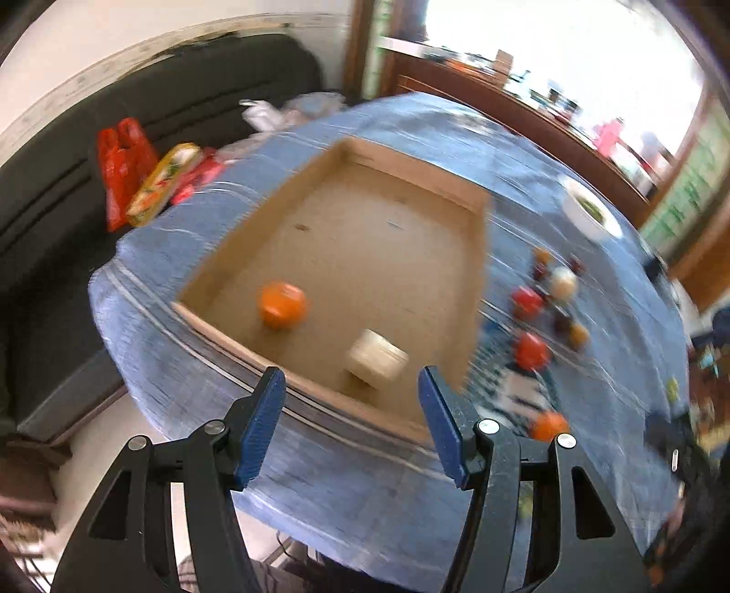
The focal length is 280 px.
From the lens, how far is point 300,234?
0.264 meters

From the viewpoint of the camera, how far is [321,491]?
14.8 centimetres

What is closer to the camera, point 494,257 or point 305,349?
point 305,349

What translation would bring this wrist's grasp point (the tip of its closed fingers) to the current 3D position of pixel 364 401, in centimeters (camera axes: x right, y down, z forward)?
(1.0, 3.7, 5.8)

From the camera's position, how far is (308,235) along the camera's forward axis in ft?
0.868

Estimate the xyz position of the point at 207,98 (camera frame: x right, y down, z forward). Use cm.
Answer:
(-53.4, -74.4, 74.6)

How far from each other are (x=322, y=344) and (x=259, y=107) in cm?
96.0

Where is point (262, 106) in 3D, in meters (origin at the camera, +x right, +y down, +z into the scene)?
(-0.314, -0.682, 0.789)

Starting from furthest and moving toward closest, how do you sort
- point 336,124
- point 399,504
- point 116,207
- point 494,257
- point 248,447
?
point 116,207
point 336,124
point 494,257
point 399,504
point 248,447

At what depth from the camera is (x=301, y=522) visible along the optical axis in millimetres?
136

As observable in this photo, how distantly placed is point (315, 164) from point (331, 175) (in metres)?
0.039

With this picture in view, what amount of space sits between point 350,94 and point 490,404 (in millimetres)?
1482

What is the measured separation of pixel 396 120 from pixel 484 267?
365 mm

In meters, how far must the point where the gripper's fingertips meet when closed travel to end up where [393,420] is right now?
0.046

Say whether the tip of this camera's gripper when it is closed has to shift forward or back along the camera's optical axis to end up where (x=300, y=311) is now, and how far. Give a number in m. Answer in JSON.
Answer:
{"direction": "forward", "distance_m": 0.069}

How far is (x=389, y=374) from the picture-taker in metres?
0.172

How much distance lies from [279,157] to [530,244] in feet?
1.158

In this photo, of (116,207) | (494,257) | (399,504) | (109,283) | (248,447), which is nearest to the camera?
(248,447)

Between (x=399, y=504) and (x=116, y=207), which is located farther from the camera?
(x=116, y=207)

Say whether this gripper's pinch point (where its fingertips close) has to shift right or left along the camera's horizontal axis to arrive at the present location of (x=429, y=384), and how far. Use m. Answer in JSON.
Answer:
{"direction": "right", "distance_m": 0.029}

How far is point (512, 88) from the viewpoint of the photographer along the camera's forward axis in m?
0.717

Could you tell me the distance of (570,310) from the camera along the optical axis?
266 mm

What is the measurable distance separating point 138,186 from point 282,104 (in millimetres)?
658

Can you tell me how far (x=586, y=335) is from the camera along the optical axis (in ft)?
0.741

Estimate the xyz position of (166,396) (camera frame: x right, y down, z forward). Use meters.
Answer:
(-0.133, 0.070, 0.163)

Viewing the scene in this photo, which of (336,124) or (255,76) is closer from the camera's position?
(336,124)

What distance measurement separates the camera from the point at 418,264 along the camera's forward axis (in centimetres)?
26.3
